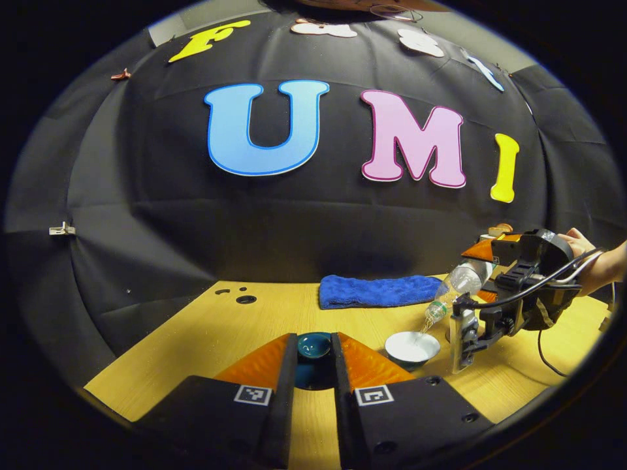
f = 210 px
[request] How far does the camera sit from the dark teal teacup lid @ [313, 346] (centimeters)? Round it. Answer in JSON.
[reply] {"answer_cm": 12}
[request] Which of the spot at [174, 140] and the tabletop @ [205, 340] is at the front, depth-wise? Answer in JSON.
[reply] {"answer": "tabletop @ [205, 340]"}
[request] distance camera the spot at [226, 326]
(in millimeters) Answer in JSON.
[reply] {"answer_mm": 353}
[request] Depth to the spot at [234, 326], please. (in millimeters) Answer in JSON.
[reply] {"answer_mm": 357}
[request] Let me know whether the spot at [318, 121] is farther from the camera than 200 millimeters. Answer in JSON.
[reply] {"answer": true}
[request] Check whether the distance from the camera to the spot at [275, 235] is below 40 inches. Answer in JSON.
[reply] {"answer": true}
